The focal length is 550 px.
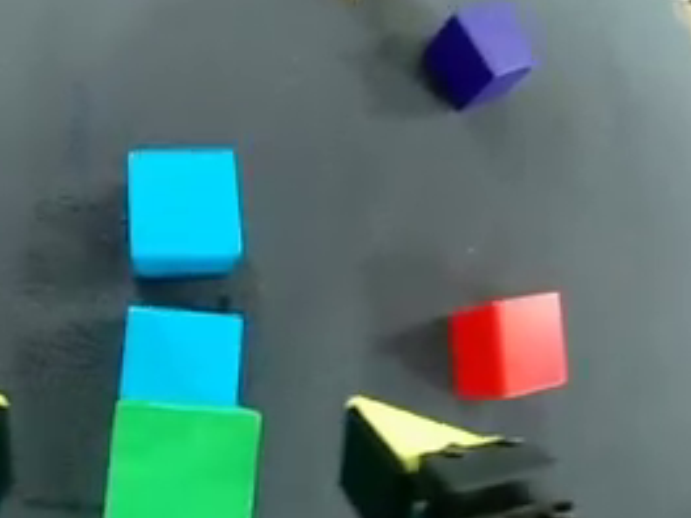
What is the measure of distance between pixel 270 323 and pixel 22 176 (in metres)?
0.097

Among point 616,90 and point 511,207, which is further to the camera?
point 616,90

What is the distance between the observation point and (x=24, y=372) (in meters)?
0.147

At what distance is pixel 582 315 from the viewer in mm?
222

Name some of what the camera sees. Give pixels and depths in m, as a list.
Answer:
- green cube (181,472): 0.106 m

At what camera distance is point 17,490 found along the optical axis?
0.139m

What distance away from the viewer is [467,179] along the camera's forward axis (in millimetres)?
214

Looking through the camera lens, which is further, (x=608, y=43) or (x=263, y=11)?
(x=608, y=43)

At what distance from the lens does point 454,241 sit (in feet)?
0.676

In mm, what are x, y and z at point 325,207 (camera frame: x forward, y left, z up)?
(191, 7, 18)

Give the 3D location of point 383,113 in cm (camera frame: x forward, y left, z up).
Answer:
(20.7, -1.6, 5.5)

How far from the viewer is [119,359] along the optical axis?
0.158m

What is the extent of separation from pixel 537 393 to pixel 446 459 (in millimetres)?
139

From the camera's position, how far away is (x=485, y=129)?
22.3 cm

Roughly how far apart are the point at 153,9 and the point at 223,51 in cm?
3.3

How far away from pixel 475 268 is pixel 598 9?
0.189 meters

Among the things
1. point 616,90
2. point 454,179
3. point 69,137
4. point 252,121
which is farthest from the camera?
point 616,90

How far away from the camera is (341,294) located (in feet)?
0.613
